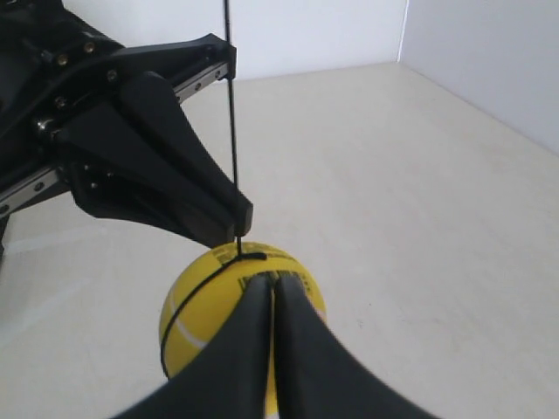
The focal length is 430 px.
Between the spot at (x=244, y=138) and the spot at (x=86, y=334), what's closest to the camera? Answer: the spot at (x=86, y=334)
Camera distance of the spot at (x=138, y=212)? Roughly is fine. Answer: 179 mm
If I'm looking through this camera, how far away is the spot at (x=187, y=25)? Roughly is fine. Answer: 735 mm
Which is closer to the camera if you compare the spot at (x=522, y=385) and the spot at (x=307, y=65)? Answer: the spot at (x=522, y=385)
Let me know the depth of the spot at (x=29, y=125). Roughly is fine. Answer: 157 mm
